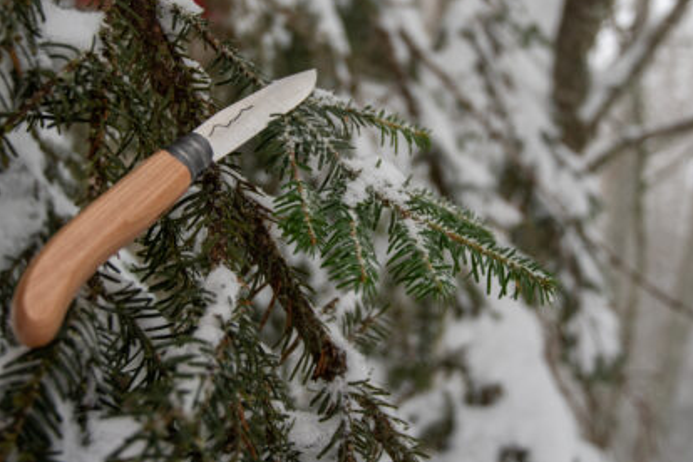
Give me the longest visible dimension of the folding knife.
a) 11 centimeters b) 29 centimeters c) 18 centimeters
c) 18 centimeters

How far into the scene is the folding knife, counting from the camera?
a) 188 centimeters b) 31 centimeters c) 57 centimeters d) 103 centimeters
b) 31 centimeters

Check whether the width of the folding knife is under 4 centimeters.
a) No b) Yes
b) Yes

